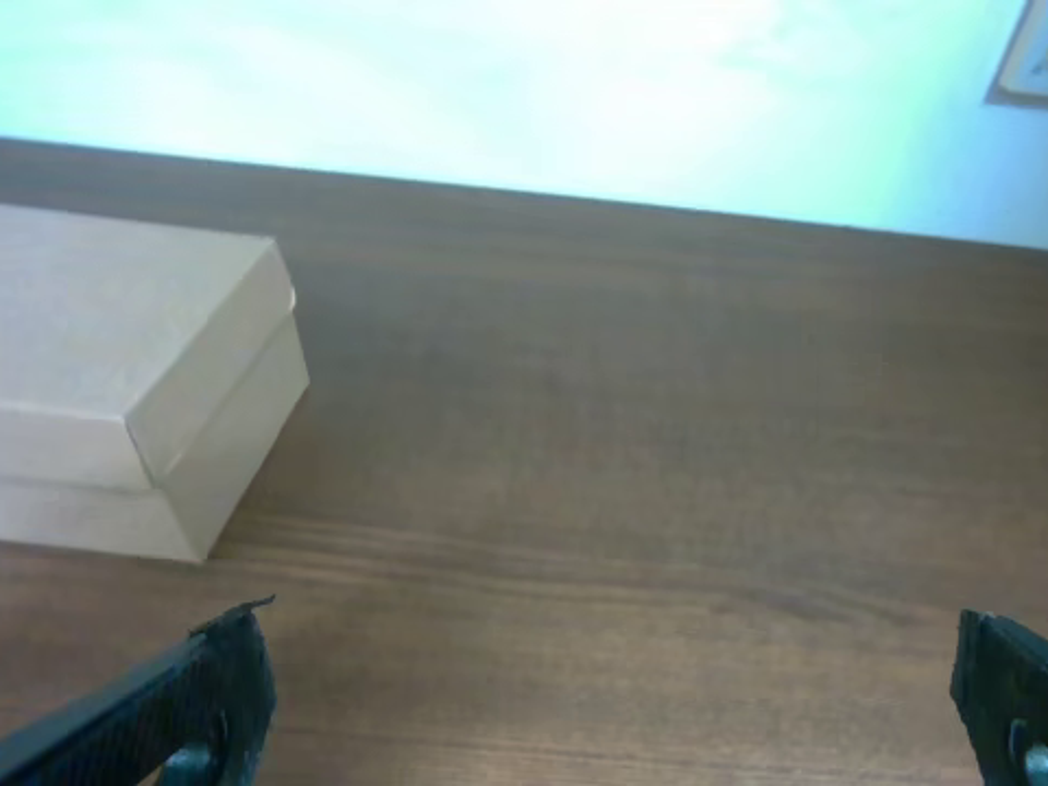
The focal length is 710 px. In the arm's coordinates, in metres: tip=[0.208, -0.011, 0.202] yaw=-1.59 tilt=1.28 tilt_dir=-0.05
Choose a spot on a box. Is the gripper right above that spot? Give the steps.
Box: at (118, 367)
Going straight down, the gripper lands: below the image
Offset right in the image ≈ -0.189 m
Offset up in the image ≈ 0.165 m
Image right, in the arm's axes = (cos(yaw), sin(yaw)) = (cos(-1.59), sin(-1.59)) = (-0.019, -1.000)
Image up, in the arm's axes = (-sin(yaw), cos(yaw)) = (1.000, -0.019)
Move = offset right × image right + offset up × image up = -0.189 × (-0.019, -1.000) + 0.165 × (1.000, -0.019) = (0.169, 0.186) m
Goal = tip + move = (0.208, -0.011) + (0.169, 0.186) = (0.377, 0.175) m
Length of the move = √(0.169² + 0.186²) = 0.251 m
Lined up (within 0.02 m)? 0.251 ≥ 0.02, so no
